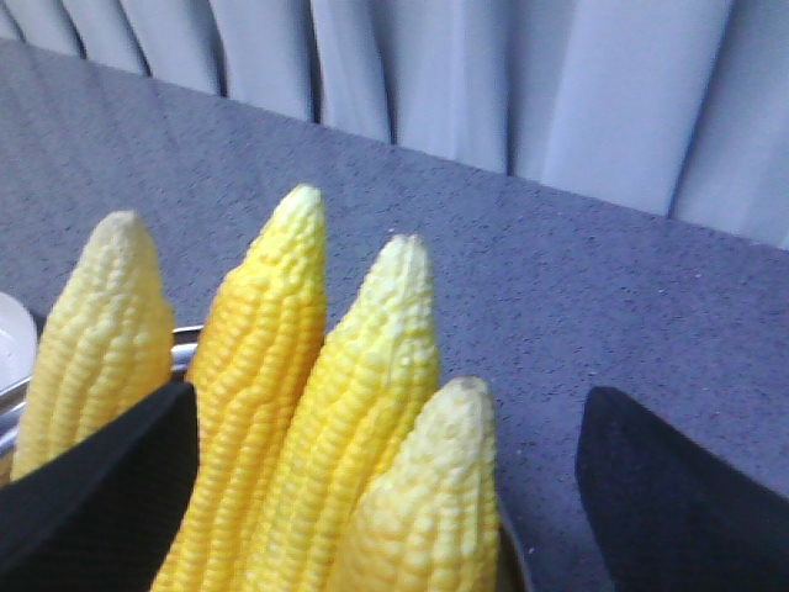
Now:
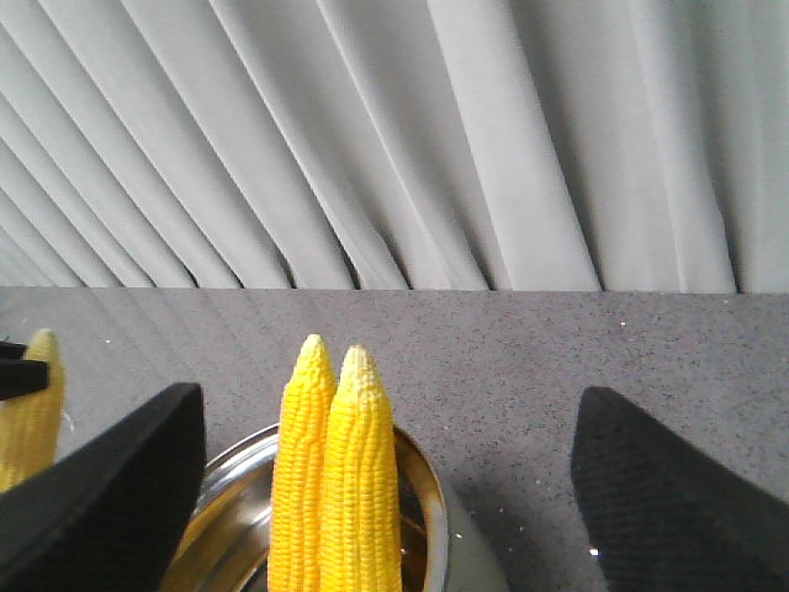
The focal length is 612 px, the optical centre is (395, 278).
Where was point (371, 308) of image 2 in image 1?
[335, 156]
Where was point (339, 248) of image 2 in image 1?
[309, 56]
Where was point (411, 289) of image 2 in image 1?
[394, 143]
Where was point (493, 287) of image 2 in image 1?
[513, 172]
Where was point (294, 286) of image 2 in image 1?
[224, 94]
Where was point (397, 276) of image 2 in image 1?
[382, 121]
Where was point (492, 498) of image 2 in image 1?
hidden
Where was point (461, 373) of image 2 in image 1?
[456, 282]
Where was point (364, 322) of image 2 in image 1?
[320, 172]
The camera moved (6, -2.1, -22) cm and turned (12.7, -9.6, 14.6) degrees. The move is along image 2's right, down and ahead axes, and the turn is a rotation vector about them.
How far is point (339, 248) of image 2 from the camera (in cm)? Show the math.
Match in image 1: (309, 56)
Lens distortion: small
Without the rotation = (309, 56) rotated by (-12.7, 9.6, -14.6) degrees = (380, 215)
Shift in x = 380 - 339 = 41 px
Pixels from centre = 380 - 395 = -15 px
Depth = (focal length · move right - pixels from centre · move ahead) / shift = (612 · 6 - (-15) · (-22)) / 41 = (3672 - 330) / 41 = 3342 / 41 = 81.5 cm
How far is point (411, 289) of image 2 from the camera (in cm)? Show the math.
Match in image 1: (394, 143)
Lens distortion: small
Without the rotation = (394, 143) rotated by (-12.7, 9.6, -14.6) degrees = (479, 271)
Shift in x = 479 - 411 = 68 px
Pixels from centre = 479 - 395 = 84 px
Depth = (focal length · move right - pixels from centre · move ahead) / shift = (612 · 6 - 84 · (-22)) / 68 = (3672 - (-1848)) / 68 = 5520 / 68 = 81.2 cm
